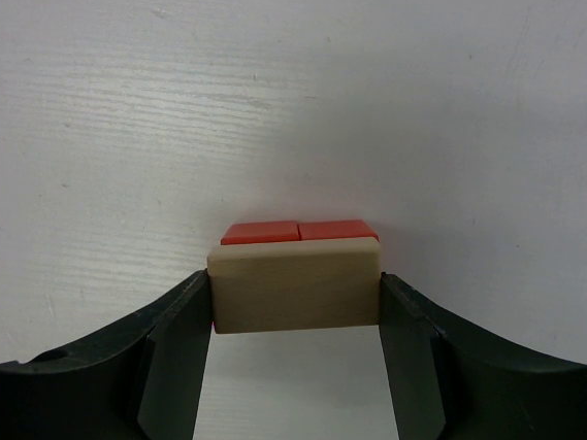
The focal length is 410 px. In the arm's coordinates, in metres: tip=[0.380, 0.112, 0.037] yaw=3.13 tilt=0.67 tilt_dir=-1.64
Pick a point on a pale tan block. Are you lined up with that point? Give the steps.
Pale tan block: at (294, 284)
Where the gripper would land if lowered straight down: (294, 281)
Gap right in the picture ~ 0.000 m
Gap up in the picture ~ 0.001 m
Picture right, in the arm's axes = (cos(yaw), sin(yaw)) = (cos(3.13), sin(3.13)) = (-1.000, 0.012)
Picture up, in the arm's axes = (-sin(yaw), cos(yaw)) = (-0.012, -1.000)
Move = gap right * picture right + gap up * picture up = 0.000 * (-1.000, 0.012) + 0.001 * (-0.012, -1.000) = (0.000, -0.001) m
Goal = tip + move = (0.380, 0.112) + (0.000, -0.001) = (0.380, 0.111) m
Length of the move = sqrt(0.000**2 + (-0.001)**2) = 0.001 m
Lined up (within 0.02 m)? 0.001 < 0.02, so yes
